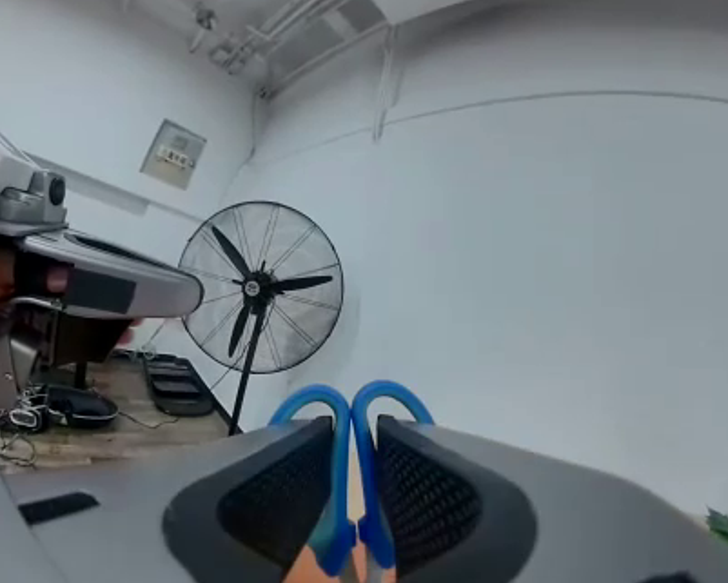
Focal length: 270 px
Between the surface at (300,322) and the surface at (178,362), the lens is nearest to the surface at (300,322).
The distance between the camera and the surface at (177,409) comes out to 1.535 m.
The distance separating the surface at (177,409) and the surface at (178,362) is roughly 0.839 m.
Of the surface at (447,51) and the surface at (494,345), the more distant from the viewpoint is the surface at (447,51).
